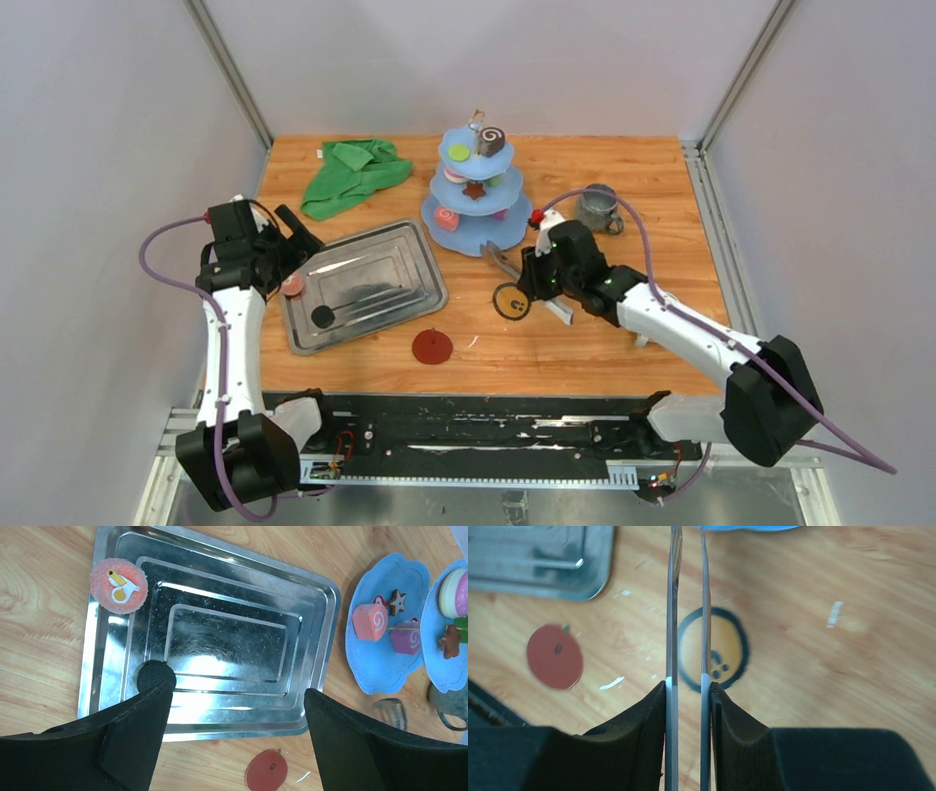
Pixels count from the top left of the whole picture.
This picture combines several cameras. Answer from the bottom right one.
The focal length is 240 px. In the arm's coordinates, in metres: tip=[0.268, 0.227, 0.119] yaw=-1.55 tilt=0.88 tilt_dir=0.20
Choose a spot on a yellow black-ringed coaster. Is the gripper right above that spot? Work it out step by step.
Yellow black-ringed coaster: pixel (727, 647)
Where the gripper would land: (715, 674)
Gap right in the picture ≈ 0.013 m
Gap up in the picture ≈ 0.029 m
Picture right, in the arm's axes = (cos(yaw), sin(yaw)) = (cos(-1.55), sin(-1.55)) = (0.021, -1.000)
Picture up, in the arm's axes = (-sin(yaw), cos(yaw)) = (1.000, 0.021)
Move = gap right × picture right + gap up × picture up = 0.013 × (0.021, -1.000) + 0.029 × (1.000, 0.021) = (0.029, -0.012) m
Target = tip + move = (0.268, 0.227) + (0.029, -0.012) = (0.297, 0.215) m
Length of the move = √(0.029² + (-0.012)²) = 0.031 m
Lined up (within 0.02 m)? 0.031 ≥ 0.02, so no
